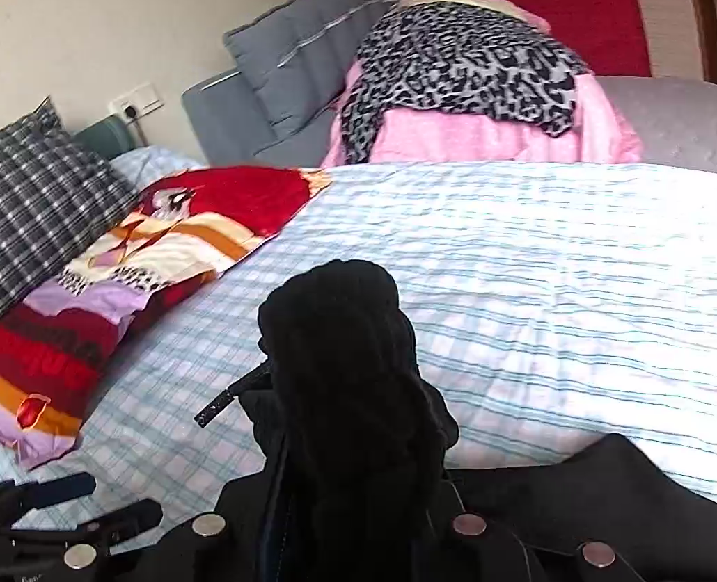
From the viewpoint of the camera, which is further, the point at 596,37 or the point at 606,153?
the point at 596,37

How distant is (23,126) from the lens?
0.648m

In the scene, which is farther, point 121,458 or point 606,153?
point 606,153

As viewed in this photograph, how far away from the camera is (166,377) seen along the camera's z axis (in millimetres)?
444

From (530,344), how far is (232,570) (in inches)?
13.71

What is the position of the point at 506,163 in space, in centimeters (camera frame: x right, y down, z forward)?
(23.8, -20.9, 64.3)

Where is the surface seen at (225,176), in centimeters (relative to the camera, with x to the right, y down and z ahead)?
(-24.4, -21.8, 75.5)

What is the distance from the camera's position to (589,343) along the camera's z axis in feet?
1.129

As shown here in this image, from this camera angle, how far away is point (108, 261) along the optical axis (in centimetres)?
64.6

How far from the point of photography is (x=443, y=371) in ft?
1.199

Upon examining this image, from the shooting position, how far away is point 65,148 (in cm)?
67.7

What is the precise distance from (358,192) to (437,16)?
0.857m

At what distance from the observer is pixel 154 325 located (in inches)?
21.25

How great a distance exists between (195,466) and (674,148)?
1481 mm

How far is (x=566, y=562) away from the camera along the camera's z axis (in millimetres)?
65

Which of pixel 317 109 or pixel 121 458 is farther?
pixel 317 109

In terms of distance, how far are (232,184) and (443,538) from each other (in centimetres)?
72.8

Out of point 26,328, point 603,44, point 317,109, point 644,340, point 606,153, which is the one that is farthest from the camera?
point 603,44

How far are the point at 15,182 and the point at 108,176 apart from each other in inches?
7.73

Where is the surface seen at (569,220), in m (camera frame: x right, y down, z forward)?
(0.276, -0.097, 0.509)

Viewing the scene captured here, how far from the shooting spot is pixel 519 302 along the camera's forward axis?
0.414 m

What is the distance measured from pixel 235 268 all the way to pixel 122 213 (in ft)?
1.078

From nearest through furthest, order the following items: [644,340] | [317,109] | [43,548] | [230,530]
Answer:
[230,530]
[43,548]
[644,340]
[317,109]
